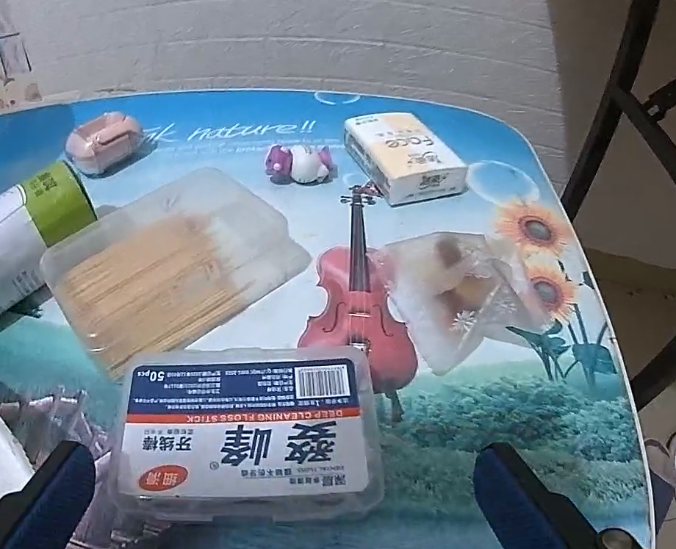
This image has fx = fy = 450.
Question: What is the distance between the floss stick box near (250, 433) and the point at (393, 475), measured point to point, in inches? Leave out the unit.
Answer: 2.0

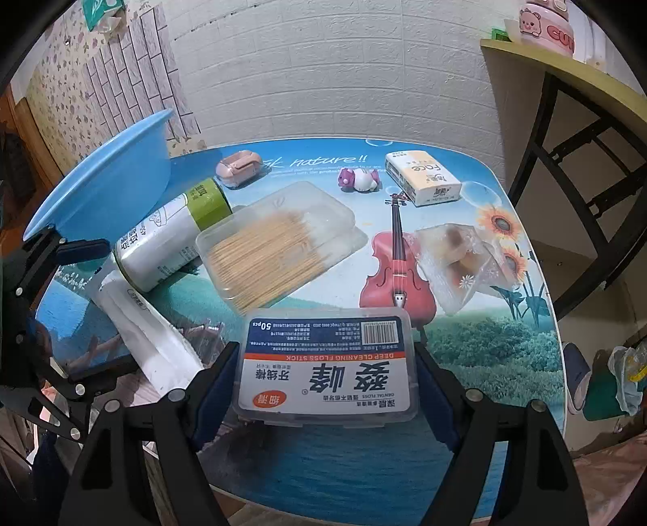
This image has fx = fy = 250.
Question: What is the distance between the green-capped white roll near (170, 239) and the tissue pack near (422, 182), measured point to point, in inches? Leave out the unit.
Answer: 7.6

